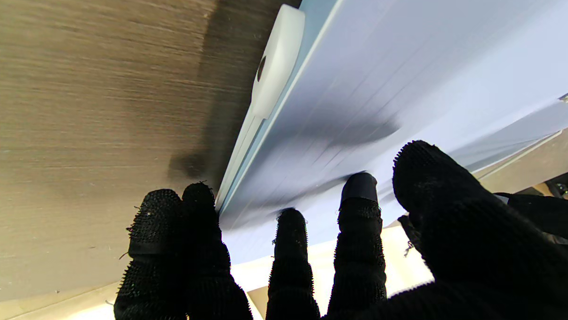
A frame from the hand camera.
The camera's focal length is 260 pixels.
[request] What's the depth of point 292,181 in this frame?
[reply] Depth: 0.125 m.
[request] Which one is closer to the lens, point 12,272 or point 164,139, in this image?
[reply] Point 164,139 is nearer.
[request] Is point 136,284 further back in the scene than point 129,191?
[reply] No.
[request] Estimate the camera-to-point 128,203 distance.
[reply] About 0.154 m.
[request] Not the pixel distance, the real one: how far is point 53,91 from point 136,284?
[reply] Around 0.067 m, point to point.
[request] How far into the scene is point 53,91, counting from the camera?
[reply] About 0.076 m from the camera.
